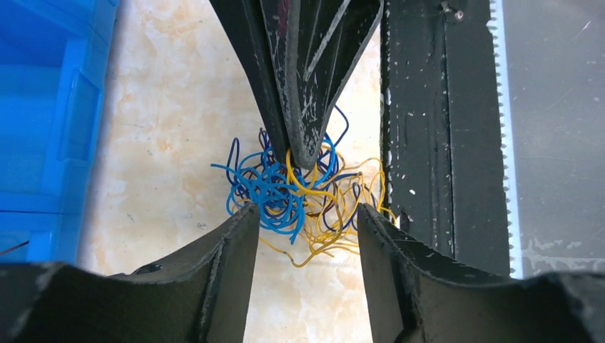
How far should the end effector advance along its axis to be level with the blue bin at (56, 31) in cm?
15.5cm

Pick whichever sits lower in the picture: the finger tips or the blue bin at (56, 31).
the finger tips

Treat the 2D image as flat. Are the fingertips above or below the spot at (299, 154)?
below

